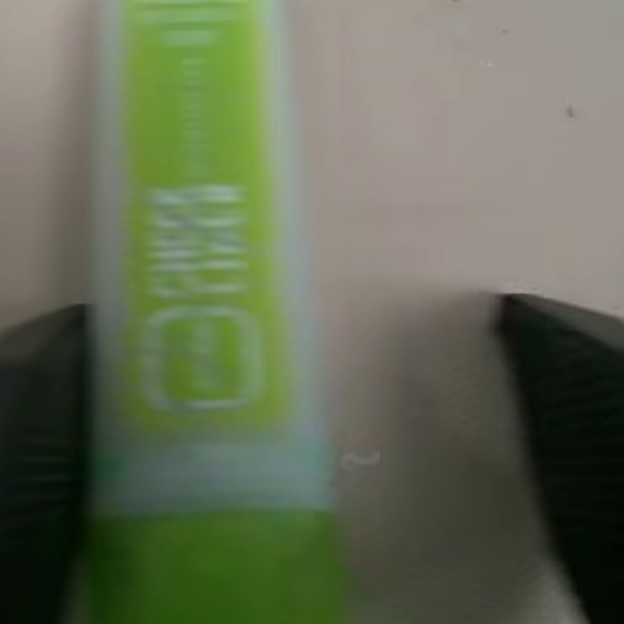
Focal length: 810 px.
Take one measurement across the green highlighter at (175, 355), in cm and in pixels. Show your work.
Physical size ≈ 2.3 cm
Edges: (97, 357), (312, 352)
Apparent size = √((312 - 97)² + (357 - 352)²) = 215 px
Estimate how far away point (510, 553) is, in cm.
8.8
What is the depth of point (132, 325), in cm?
8.7
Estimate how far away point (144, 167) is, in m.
0.096
